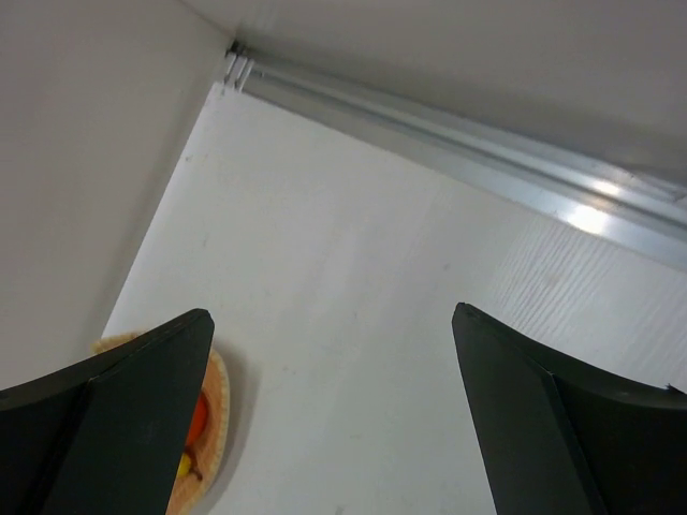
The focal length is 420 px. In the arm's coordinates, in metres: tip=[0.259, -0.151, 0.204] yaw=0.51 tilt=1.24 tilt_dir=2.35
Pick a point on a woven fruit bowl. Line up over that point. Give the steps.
Woven fruit bowl: at (206, 451)
Going straight down, the gripper lands at: (505, 345)
Gap right in the image ≈ -0.306 m
Gap up in the image ≈ -0.090 m
Image right, in the arm's axes = (cos(yaw), sin(yaw)) = (cos(0.51), sin(0.51)) = (0.873, 0.488)
Image up, in the arm's axes = (-sin(yaw), cos(yaw)) = (-0.488, 0.873)
Move = gap right * image right + gap up * image up = -0.306 * (0.873, 0.488) + (-0.090) * (-0.488, 0.873) = (-0.223, -0.228) m
Target = tip + move = (0.259, -0.151) + (-0.223, -0.228) = (0.036, -0.379) m
Length of the move = sqrt((-0.223)^2 + (-0.228)^2) = 0.319 m
Lined up to begin with (within 0.02 m)? 0.319 >= 0.02, so no
